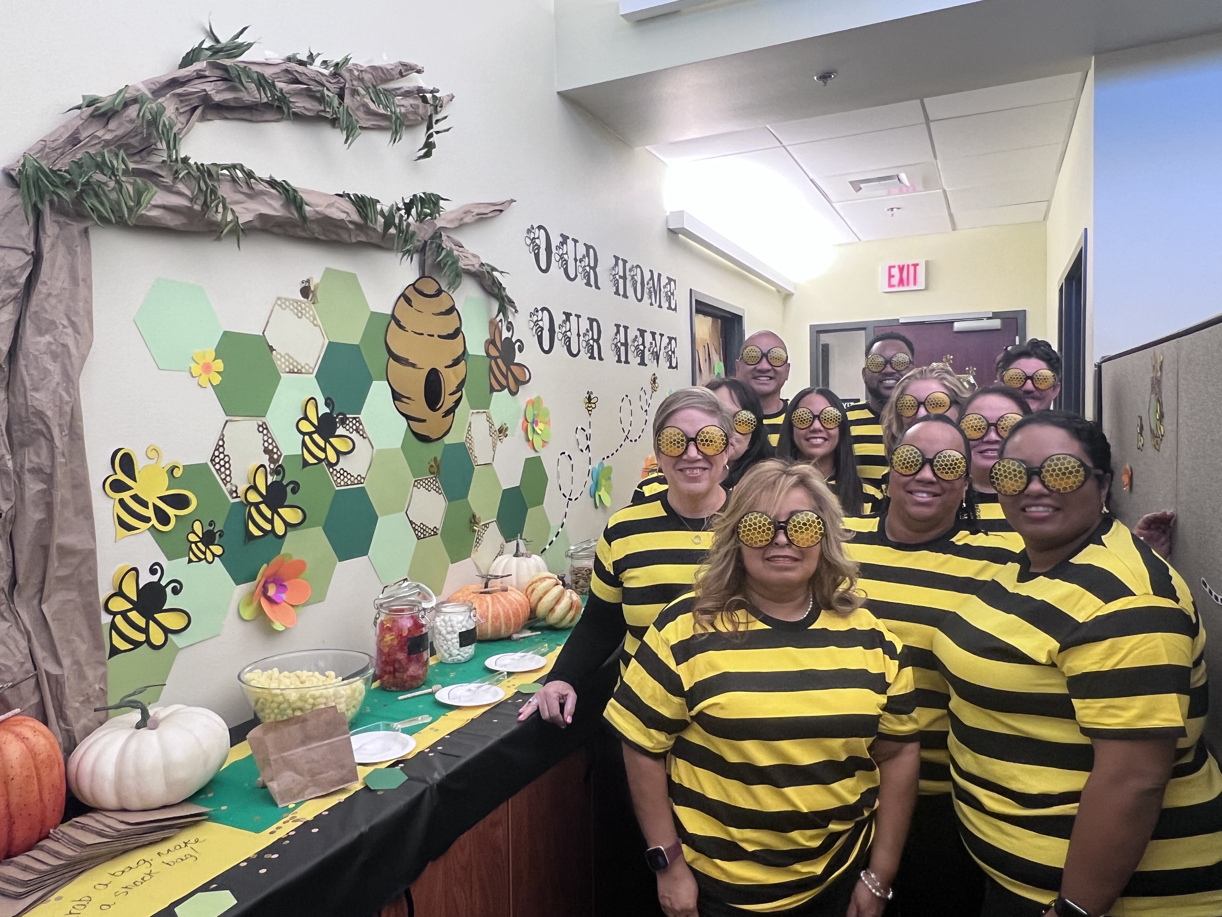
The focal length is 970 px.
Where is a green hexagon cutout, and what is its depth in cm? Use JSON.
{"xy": [202, 511], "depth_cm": 189.5}
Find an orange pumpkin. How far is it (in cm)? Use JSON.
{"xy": [495, 609], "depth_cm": 246.3}
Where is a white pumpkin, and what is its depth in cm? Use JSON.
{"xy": [148, 758], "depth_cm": 155.3}
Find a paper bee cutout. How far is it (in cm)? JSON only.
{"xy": [144, 493], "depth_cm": 179.2}
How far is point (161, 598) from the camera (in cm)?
182.3
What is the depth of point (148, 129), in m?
1.749
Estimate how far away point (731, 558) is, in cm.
158.0
